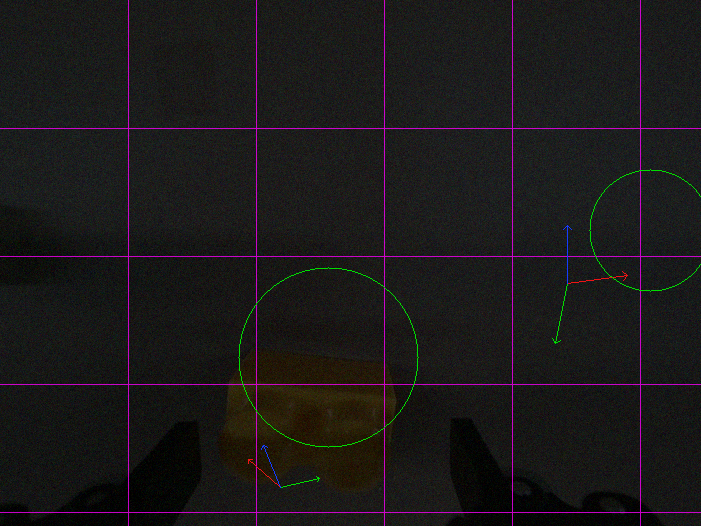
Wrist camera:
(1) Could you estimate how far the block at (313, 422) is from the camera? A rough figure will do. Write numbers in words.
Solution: six inches
